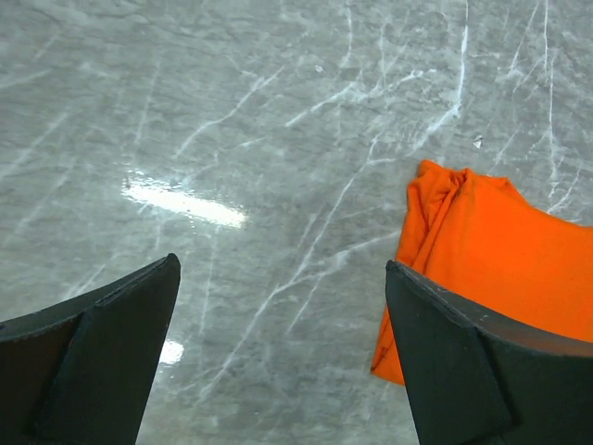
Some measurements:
Given the gripper's current pointing direction, how far ahead of the fingertips is the orange cloth at (474, 236)? Roughly is fine. 12 cm
Identify whether the orange cloth at (474, 236) is left or right of the gripper in the image. Right
